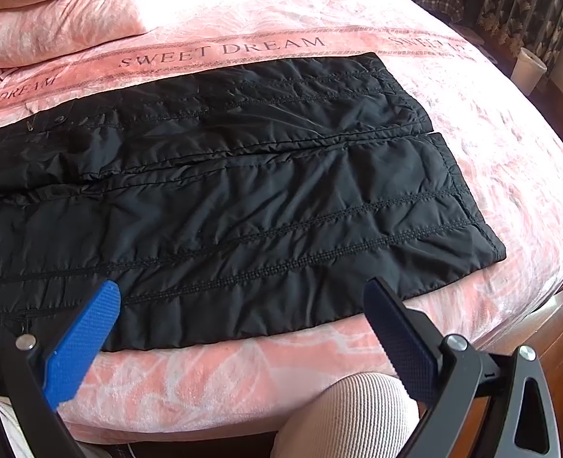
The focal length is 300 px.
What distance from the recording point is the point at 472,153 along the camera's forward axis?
0.374m

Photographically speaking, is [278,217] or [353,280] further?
[278,217]

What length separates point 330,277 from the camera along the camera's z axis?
0.265 meters

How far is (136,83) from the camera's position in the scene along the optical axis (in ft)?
1.369

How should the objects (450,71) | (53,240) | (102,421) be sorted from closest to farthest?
(102,421)
(53,240)
(450,71)

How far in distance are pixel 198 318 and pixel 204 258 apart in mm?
59

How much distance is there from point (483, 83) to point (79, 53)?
0.958m

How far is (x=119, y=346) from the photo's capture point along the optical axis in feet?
0.742

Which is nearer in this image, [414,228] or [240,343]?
[240,343]

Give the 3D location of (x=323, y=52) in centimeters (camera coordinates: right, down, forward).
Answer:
(8.9, -32.3, 47.8)

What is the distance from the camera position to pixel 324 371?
0.234m

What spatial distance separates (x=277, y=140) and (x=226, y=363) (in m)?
0.250

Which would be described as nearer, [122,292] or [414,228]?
[122,292]

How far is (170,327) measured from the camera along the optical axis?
241 mm

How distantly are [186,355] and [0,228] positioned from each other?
0.307 metres

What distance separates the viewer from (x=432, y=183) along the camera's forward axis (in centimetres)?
32.2

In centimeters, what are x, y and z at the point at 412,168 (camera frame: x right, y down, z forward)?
(16.2, -6.9, 33.0)

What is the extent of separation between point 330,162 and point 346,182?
0.034 m

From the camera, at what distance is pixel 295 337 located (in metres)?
0.246

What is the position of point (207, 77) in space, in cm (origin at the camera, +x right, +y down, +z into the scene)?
(-10.9, -23.2, 40.1)

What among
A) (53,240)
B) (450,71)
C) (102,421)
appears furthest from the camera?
(450,71)

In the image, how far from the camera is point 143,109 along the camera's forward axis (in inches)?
14.36

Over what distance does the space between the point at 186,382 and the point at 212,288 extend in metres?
0.091
